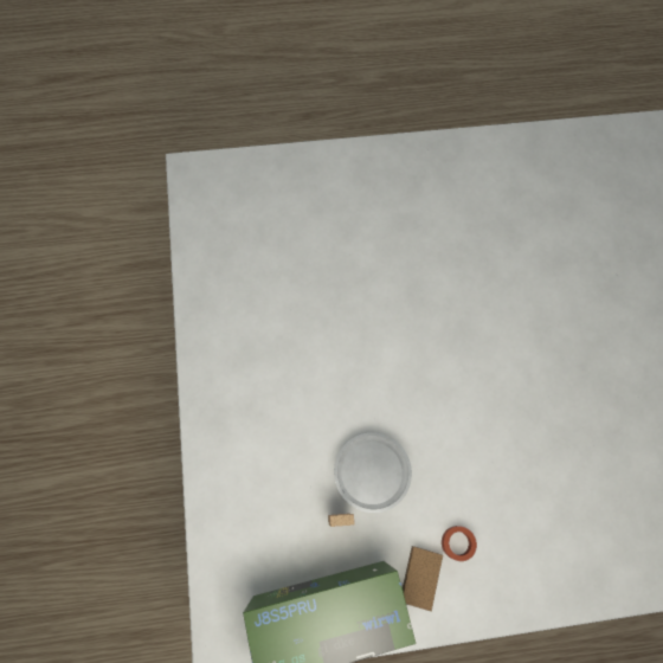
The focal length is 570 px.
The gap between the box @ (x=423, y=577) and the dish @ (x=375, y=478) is 6 centimeters.
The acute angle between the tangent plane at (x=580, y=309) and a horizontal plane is 0°.
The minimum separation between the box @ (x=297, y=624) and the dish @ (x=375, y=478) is 7 centimeters.
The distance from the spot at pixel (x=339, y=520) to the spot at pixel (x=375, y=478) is 12 centimeters.
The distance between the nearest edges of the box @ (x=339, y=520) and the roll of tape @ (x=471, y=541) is 14 centimeters.
